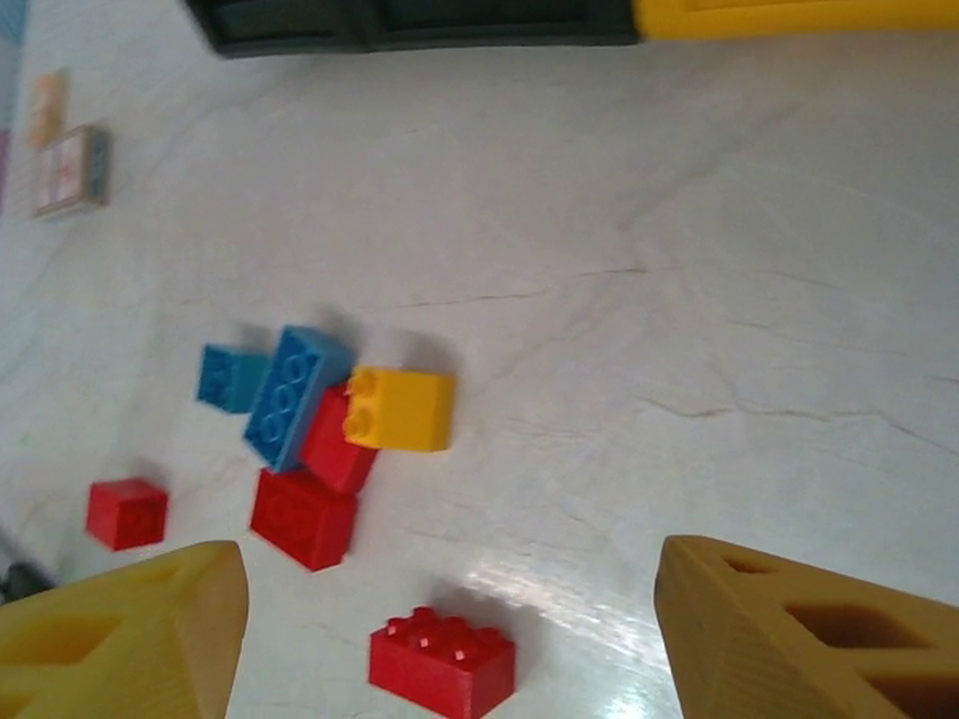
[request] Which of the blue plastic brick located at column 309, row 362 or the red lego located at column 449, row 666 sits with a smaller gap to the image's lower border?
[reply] the red lego
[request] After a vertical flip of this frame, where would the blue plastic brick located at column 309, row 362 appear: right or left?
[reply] left
